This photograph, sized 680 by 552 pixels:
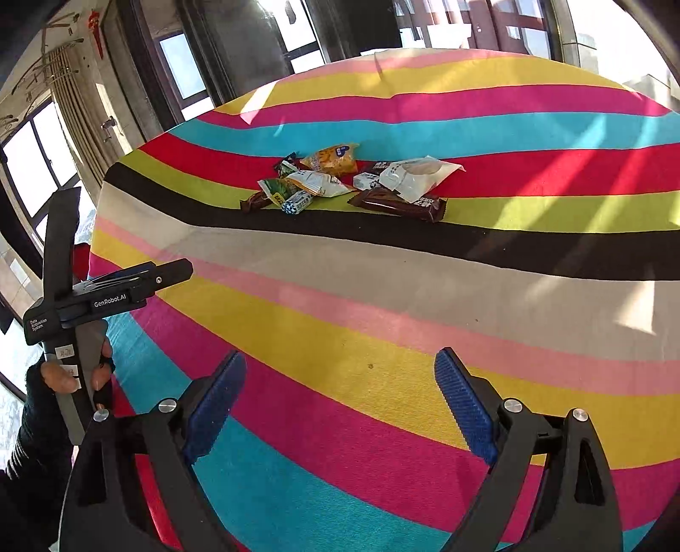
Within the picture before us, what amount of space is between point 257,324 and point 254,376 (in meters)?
0.045

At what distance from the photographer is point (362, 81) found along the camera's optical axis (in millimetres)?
303

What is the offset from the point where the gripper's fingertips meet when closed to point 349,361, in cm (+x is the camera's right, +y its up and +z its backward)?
(0.4, -1.2, -2.7)

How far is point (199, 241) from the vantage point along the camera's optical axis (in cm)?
33.6

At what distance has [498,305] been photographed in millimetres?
152

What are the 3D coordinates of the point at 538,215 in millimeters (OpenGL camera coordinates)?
(176, 59, -179)

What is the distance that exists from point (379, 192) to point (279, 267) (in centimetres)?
12.7

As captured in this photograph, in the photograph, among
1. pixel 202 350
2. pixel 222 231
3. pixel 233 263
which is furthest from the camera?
pixel 222 231

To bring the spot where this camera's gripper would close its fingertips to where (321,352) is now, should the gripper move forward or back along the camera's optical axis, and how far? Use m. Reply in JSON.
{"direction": "forward", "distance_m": 0.036}

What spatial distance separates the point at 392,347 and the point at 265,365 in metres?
0.086

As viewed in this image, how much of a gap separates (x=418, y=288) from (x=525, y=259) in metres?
0.092

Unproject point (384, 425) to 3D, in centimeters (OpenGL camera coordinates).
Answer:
(2.3, -7.6, -12.3)

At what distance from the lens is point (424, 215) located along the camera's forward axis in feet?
0.727

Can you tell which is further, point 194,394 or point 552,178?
point 552,178

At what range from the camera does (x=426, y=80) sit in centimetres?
25.7

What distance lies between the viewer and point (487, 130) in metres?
0.236

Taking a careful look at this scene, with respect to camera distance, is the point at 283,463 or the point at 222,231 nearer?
the point at 283,463

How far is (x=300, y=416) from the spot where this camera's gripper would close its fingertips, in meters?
0.050

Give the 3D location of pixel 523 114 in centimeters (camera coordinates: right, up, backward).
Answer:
(21.4, 19.6, -20.2)

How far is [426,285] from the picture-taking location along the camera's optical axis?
0.180 meters

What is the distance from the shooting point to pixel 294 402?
144 mm

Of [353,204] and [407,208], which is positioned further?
[353,204]

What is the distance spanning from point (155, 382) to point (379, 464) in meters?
0.197

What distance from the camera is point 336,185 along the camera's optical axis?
11.30 inches

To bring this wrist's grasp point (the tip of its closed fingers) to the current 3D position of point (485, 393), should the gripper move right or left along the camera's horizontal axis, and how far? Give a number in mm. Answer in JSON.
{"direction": "right", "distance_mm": 49}

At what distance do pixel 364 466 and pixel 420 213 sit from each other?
0.660 ft

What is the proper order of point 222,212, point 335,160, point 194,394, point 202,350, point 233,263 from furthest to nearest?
point 222,212
point 335,160
point 233,263
point 202,350
point 194,394
